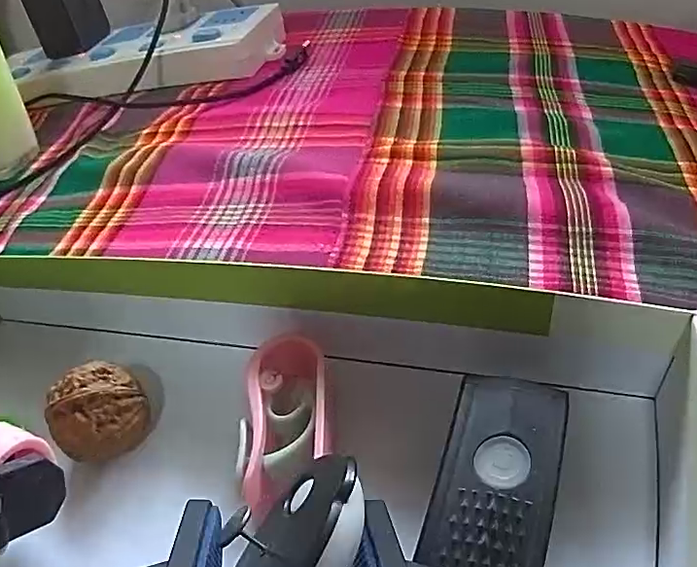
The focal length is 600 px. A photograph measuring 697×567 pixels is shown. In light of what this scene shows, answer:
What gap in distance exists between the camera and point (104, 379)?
0.505 feet

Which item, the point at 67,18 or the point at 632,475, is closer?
the point at 632,475

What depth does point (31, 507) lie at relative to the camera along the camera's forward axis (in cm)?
12.2

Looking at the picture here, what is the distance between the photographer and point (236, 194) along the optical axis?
9.85 inches

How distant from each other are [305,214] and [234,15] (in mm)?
218

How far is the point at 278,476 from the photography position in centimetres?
13.7

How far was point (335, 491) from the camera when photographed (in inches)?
3.92

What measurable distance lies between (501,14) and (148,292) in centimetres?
33.3

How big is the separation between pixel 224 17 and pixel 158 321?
0.269m

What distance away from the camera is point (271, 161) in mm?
262

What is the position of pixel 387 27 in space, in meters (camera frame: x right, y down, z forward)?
(0.030, -0.175, 0.382)

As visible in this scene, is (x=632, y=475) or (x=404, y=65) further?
(x=404, y=65)

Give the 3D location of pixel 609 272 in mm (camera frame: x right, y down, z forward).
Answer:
(90, -6, 192)

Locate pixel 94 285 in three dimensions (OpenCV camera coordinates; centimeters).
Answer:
(-8.1, -0.1, 18.1)

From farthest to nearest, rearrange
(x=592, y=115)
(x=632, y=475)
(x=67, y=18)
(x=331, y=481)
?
(x=67, y=18)
(x=592, y=115)
(x=632, y=475)
(x=331, y=481)

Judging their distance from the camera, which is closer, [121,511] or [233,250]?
[121,511]

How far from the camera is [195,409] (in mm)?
169

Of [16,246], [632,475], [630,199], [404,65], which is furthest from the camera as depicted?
[404,65]

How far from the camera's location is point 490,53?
33.5 cm

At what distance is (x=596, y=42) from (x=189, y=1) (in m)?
0.273

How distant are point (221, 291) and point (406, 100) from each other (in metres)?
0.175

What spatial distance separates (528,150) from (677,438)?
152 millimetres

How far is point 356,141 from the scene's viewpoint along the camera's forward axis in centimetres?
27.2
